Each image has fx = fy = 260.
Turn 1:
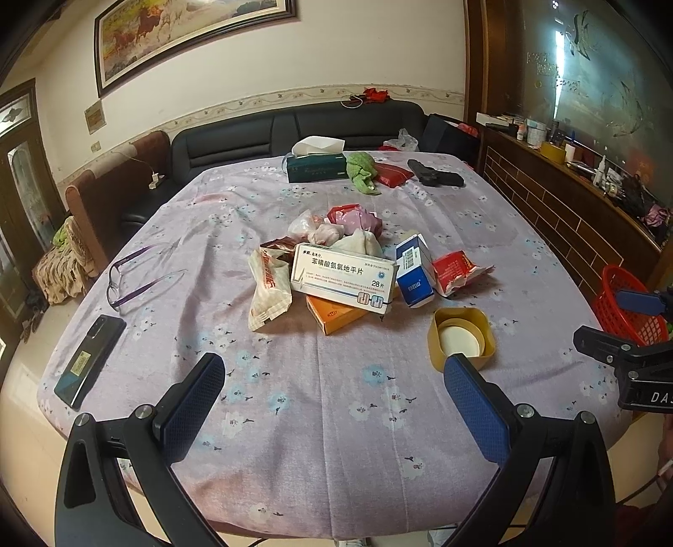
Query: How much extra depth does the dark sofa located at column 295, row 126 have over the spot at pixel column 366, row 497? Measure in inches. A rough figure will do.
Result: About 49 inches
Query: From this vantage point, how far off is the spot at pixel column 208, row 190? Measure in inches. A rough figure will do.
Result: About 24 inches
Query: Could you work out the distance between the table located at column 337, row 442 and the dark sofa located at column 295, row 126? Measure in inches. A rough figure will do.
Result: About 65 inches
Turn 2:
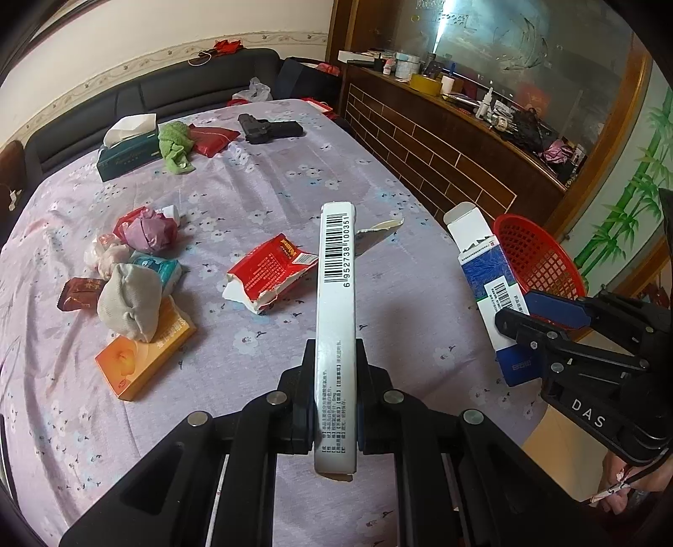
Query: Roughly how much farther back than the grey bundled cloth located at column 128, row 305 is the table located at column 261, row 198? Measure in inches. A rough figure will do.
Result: About 7 inches
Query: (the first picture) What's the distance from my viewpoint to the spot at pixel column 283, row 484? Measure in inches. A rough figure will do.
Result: About 6 inches
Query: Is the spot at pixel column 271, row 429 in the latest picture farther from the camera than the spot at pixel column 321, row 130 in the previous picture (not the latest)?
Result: Nope
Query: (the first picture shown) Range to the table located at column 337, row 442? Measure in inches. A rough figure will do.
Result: About 7 inches
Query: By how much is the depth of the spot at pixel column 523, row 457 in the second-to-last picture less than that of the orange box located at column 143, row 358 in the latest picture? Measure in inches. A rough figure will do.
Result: 5 inches
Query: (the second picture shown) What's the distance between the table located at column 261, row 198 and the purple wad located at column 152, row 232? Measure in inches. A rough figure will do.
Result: About 6 inches
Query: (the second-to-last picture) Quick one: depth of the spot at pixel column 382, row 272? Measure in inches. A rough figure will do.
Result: About 10 inches
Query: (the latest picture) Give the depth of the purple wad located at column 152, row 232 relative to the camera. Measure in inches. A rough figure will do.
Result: About 9 inches
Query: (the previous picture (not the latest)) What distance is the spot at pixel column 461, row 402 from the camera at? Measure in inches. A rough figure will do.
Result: About 3 inches
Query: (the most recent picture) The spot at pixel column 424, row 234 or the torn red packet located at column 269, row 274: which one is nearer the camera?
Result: The torn red packet located at column 269, row 274
